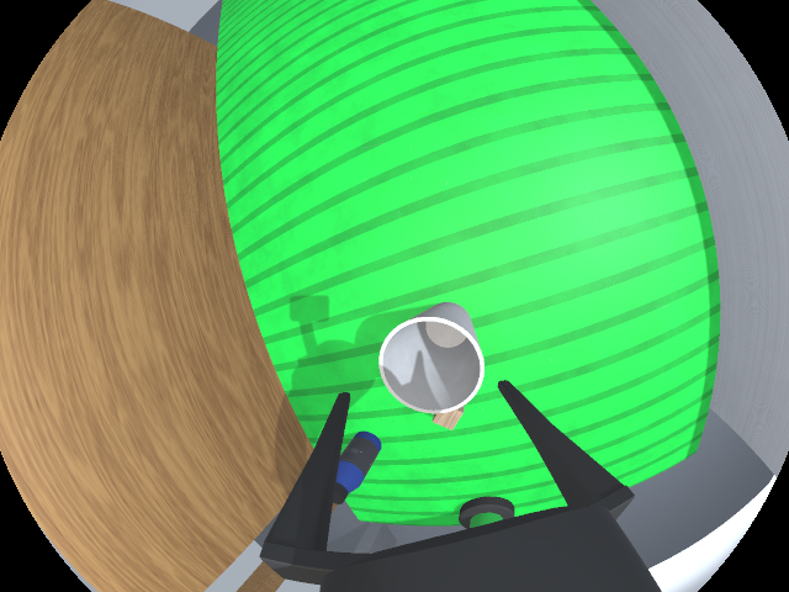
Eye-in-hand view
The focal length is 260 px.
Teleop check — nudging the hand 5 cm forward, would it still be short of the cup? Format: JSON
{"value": true}
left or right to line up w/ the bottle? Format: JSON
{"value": "left"}
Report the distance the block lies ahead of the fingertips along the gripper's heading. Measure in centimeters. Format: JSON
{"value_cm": 11.4}
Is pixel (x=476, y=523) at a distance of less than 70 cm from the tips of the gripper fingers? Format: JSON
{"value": true}
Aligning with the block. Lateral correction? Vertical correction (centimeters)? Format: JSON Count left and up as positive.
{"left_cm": -4.8, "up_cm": -11.5}
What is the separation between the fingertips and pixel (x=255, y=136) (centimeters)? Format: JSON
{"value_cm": 42.1}
